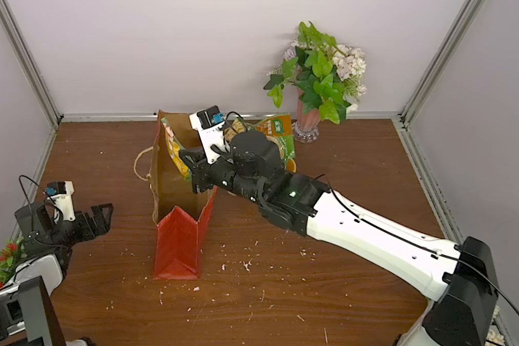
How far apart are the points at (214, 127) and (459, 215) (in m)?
0.851
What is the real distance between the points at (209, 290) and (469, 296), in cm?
57.3
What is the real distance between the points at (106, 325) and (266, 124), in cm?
65.7
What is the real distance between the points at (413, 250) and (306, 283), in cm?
46.5
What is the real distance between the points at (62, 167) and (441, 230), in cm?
108.3
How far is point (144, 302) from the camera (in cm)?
86.4
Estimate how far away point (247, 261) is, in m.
0.916
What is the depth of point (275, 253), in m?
0.935
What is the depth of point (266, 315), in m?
0.838
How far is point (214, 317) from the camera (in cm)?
83.8
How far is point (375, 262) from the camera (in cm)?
49.7
